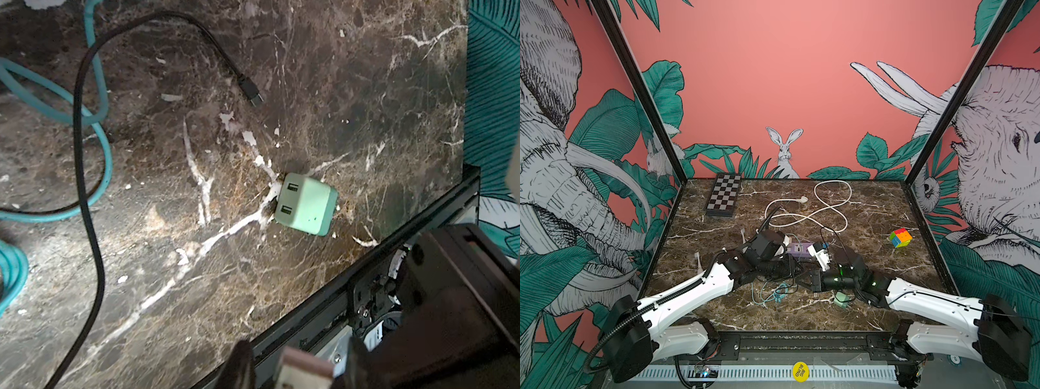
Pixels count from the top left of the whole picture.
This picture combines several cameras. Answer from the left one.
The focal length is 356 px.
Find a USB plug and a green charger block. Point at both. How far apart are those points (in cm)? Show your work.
USB plug: at (301, 383), depth ≈ 8.4 cm
Green charger block: at (307, 208), depth ≈ 28.5 cm
Gap across the image ≈ 1.3 cm
Depth gap = 28.5 - 8.4 = 20.1 cm
Distance = √(gap across the image² + depth gap²) = √(1.3² + 20.1²) = 20.1 cm
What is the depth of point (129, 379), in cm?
22.2
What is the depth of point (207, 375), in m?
0.265
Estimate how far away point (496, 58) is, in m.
0.595
